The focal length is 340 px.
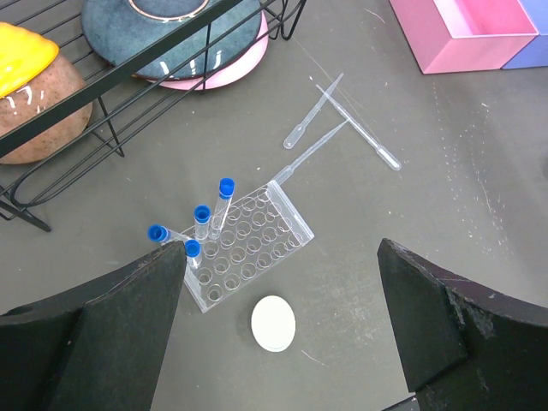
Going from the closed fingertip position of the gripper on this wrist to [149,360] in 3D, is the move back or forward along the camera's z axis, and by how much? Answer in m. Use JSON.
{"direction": "back", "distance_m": 0.039}

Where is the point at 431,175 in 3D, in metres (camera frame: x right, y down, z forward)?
(0.203, -0.041, 0.441)

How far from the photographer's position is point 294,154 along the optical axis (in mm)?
412

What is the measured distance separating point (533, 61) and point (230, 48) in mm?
498

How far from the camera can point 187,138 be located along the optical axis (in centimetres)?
39.2

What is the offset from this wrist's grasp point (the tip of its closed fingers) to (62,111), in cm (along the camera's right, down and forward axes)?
(-14.5, -8.2, 7.2)

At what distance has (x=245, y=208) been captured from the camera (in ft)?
1.230

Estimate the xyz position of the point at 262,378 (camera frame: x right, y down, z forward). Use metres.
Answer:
(-0.015, 0.167, 0.323)

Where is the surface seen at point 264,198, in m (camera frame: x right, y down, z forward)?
(-0.016, -0.009, 0.383)

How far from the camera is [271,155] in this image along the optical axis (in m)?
0.406

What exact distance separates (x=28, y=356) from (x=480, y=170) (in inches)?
20.54

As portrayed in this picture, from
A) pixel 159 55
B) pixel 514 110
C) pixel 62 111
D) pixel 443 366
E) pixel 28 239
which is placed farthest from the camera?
pixel 514 110

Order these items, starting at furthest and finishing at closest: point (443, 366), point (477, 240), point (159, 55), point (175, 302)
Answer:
point (477, 240) > point (159, 55) > point (175, 302) > point (443, 366)

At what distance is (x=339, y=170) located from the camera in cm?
41.7

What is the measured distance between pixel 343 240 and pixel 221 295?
0.495ft

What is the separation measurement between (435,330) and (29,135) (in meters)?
0.252

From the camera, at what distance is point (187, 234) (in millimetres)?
353

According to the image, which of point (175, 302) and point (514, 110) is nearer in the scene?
point (175, 302)

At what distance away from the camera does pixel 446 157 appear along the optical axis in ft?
1.498

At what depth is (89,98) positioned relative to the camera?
0.231m

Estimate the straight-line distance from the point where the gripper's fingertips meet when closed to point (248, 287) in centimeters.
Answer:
21.2

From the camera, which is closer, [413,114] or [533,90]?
[413,114]

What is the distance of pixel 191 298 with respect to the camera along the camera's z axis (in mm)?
334

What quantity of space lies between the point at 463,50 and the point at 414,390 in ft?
1.641

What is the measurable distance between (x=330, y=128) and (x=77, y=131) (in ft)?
0.950

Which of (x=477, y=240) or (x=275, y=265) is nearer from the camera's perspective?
(x=275, y=265)

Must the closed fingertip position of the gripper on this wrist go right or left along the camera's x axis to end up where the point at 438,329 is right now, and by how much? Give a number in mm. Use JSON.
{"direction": "right", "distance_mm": 43}
